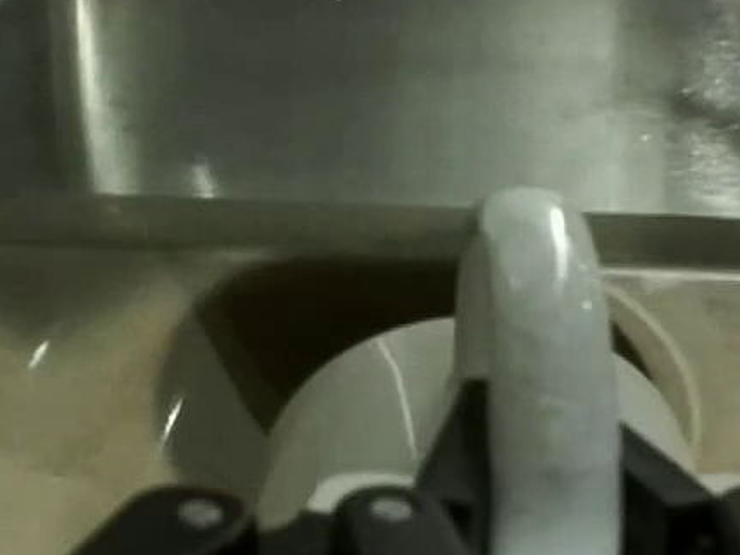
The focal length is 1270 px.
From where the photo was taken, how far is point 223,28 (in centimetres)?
39.0

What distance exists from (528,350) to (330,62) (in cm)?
25.0

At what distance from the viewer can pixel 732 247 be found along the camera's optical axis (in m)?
0.239

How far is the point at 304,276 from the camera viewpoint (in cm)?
24.3

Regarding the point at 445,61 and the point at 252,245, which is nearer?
the point at 252,245

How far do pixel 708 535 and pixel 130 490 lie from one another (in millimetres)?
170

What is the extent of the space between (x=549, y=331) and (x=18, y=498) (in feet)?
0.565

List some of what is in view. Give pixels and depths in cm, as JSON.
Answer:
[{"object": "sink", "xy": [323, 87], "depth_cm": 38.3}]

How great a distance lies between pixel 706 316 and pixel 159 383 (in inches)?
4.29

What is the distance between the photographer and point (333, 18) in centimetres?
38.7

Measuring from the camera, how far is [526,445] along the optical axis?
5.54 inches

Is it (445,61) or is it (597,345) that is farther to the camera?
(445,61)

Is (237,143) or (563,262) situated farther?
(237,143)

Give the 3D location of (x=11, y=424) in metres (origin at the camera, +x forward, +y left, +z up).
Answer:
(0.270, 0.078, -0.032)

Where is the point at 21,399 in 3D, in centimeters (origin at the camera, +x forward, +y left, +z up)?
(26.7, 7.5, -2.6)

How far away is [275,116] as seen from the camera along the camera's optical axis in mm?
380

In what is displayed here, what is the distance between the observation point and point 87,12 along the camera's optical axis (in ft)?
1.294

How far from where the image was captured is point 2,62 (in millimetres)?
339
